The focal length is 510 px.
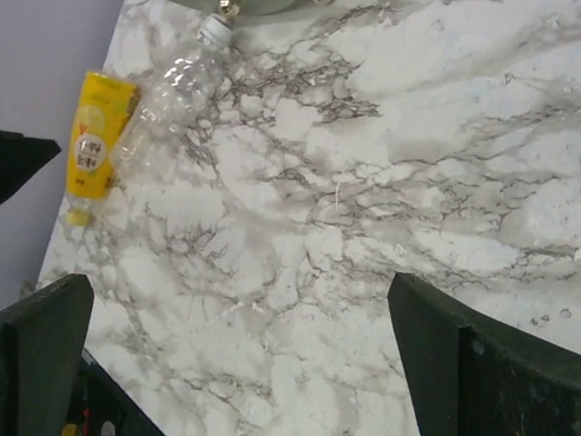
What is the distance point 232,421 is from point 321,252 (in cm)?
18.4

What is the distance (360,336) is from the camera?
409 mm

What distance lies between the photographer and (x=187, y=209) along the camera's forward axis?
23.04 inches

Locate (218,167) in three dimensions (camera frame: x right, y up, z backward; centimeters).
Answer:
(-8.0, 5.5, -56.4)

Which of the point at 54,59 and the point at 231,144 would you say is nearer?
the point at 231,144

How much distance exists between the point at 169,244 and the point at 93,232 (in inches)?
7.49

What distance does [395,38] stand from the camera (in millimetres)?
440

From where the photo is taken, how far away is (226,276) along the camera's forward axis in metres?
0.522

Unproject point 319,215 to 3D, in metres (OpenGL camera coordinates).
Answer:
(0.026, 0.003, -0.458)

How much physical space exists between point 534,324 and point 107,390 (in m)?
0.502

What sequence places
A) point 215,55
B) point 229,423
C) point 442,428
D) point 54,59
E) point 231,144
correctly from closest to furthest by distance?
point 442,428 → point 229,423 → point 231,144 → point 215,55 → point 54,59

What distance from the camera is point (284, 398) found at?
44.5 cm

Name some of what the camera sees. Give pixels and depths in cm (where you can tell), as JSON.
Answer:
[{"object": "yellow bottle", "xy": [93, 132], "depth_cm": 66.7}, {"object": "clear bottle", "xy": [170, 104]}]

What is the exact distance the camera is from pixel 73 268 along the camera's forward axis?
746 mm

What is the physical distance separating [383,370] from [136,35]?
0.606 metres

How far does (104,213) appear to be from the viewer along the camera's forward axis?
71.4cm

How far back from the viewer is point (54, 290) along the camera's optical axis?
121mm

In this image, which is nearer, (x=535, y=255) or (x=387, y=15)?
(x=535, y=255)
